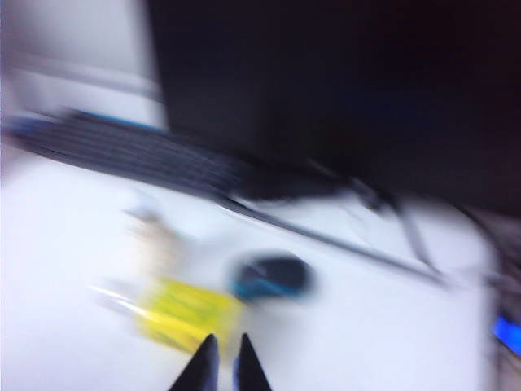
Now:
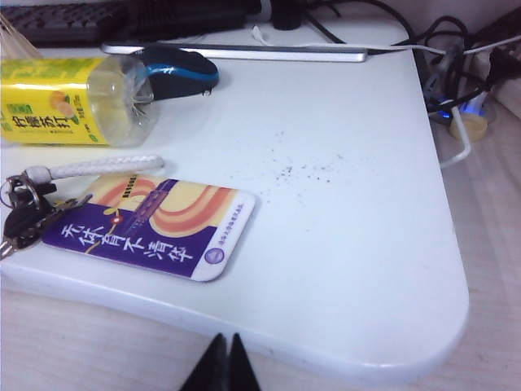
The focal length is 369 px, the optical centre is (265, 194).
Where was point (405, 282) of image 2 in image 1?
out of view
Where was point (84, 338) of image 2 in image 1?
out of view
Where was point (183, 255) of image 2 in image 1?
out of view
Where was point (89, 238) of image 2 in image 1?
out of view
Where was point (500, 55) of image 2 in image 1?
out of view
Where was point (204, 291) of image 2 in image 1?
out of view
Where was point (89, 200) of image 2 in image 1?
out of view
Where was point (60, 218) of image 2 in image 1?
out of view
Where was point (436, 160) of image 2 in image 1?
out of view
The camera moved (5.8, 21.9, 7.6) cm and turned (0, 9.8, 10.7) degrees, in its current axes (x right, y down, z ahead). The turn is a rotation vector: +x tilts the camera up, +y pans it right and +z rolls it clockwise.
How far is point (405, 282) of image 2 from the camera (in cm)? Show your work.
Match in image 1: out of view, so can't triangulate
Estimated depth ≈ 17.8 cm
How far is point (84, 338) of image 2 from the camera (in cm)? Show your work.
Match in image 1: out of view, so can't triangulate
Estimated depth ≈ 22.9 cm
